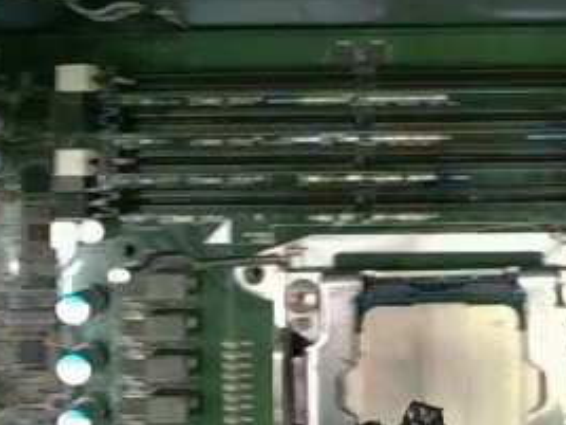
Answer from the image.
What's the depth to the cpu seen at [438, 383], in centimeters? Number only.

21.2

What's the z-distance of the socket seen at [303, 404] from the camera, in centimeters? Number only.

21.9

how far away is the point at [317, 364] from the camera in this shot
Give it in centimeters. Number only.

21.6

Find the real distance, not the image one, between the cpu seen at [438, 383] and the point at [448, 286]. Give it in centimeters. Number only.

2.4

Work out how far the point at [448, 286] is from the camera's viewpoint. Give it in centimeters. Number only.

21.2

Estimate depth: the point at [5, 56]. Give it in centimeters. Number only.

22.4

